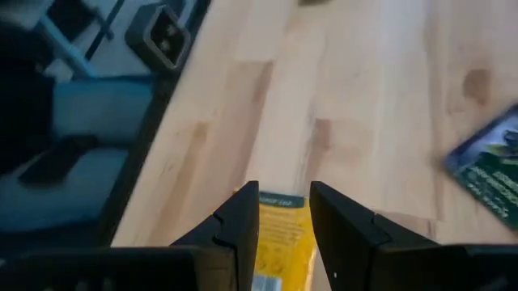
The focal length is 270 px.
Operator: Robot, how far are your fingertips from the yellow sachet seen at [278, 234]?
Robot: 75 mm
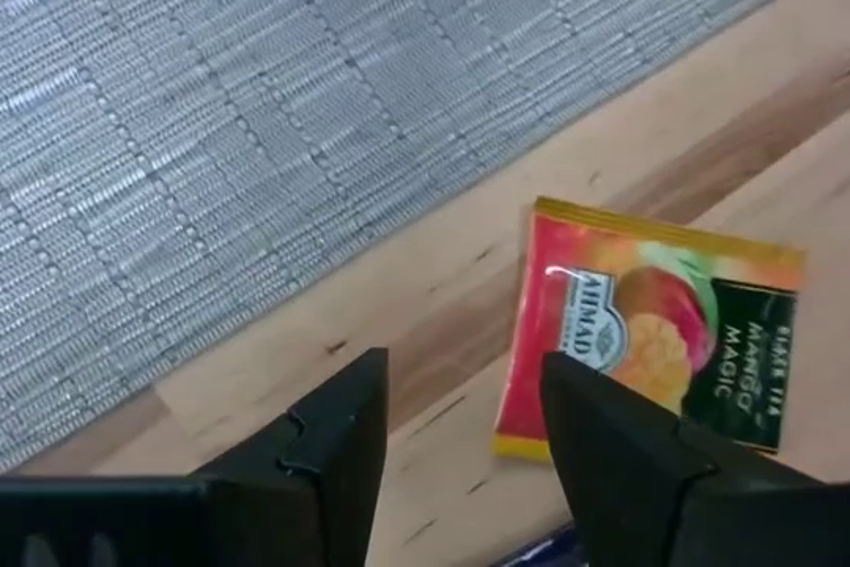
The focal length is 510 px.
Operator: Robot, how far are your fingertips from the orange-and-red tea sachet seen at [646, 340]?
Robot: 49 mm
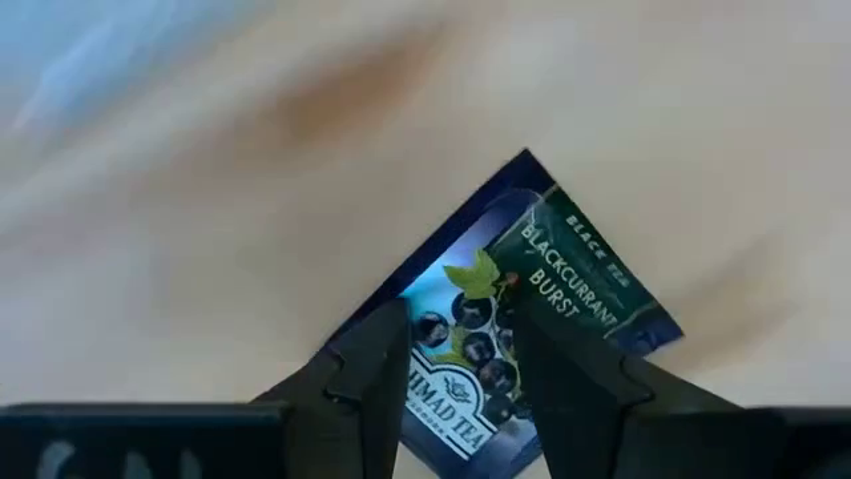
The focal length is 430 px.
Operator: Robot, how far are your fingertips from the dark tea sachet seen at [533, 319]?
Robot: 22 mm
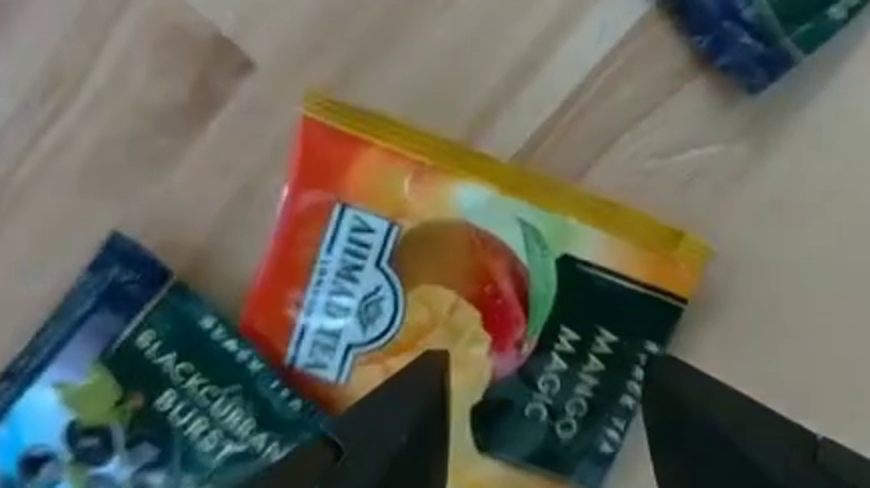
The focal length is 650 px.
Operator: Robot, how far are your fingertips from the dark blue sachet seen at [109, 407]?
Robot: 83 mm
